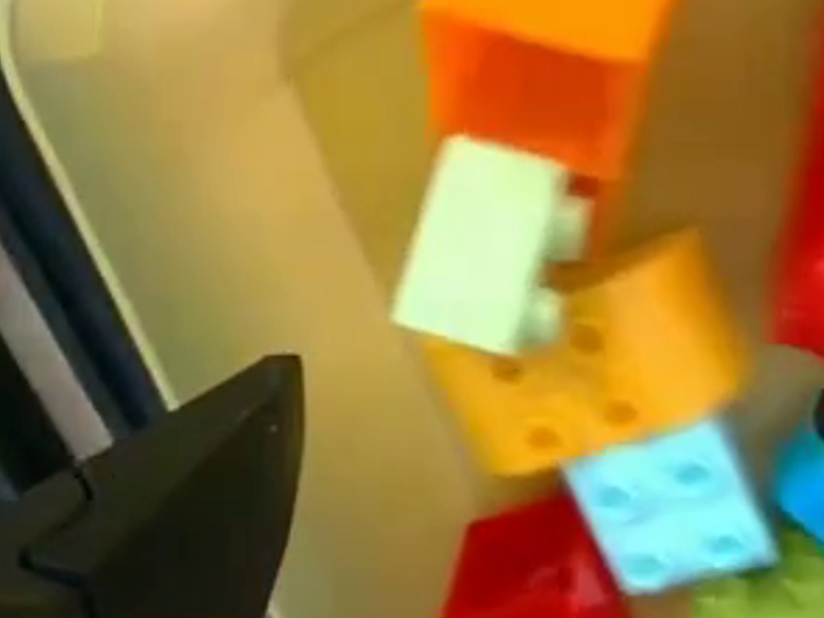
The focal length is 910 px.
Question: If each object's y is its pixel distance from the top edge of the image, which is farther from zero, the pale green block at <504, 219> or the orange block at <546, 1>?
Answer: the pale green block

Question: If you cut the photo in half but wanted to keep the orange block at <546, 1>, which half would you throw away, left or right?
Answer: left

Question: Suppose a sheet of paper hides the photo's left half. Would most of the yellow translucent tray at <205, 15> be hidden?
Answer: yes

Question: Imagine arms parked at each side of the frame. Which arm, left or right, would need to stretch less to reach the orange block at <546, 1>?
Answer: right

